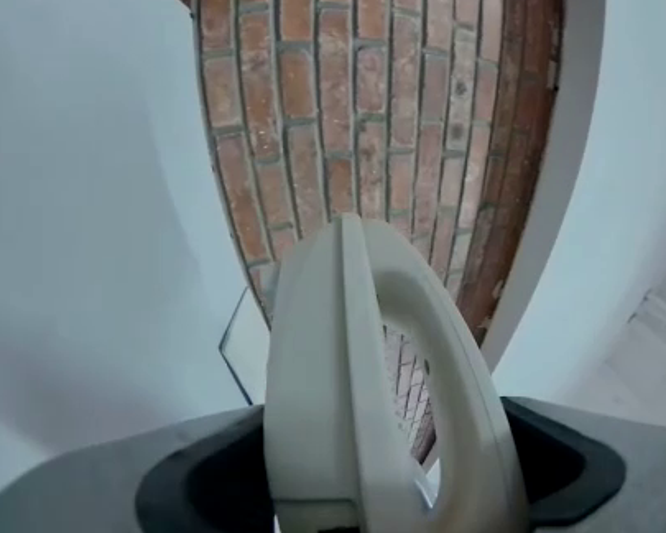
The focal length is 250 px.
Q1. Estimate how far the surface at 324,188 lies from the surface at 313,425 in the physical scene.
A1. 0.430 meters

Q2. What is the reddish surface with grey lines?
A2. Brickwork

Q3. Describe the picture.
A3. A smooth cream plastic object with a looped opening is seen close up between dark gripper parts, with a reddish brick surface and pale surfaces beyond it.

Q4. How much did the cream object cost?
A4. I can't tell its price from the photo.

